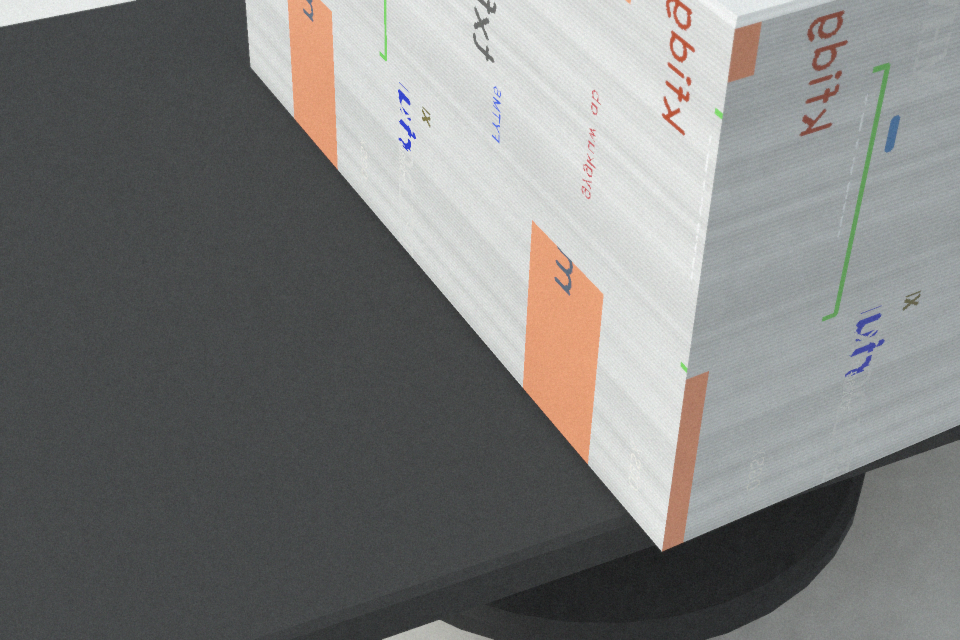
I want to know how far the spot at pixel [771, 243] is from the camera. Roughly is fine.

0.19 m

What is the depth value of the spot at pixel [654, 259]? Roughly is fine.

0.19 m

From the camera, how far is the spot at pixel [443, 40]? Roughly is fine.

0.22 m

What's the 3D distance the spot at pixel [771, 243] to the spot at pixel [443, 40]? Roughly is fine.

0.06 m

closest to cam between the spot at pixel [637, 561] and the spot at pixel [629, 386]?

The spot at pixel [629, 386]

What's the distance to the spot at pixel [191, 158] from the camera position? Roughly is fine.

0.28 m

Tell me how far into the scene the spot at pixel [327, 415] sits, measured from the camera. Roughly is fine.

0.23 m

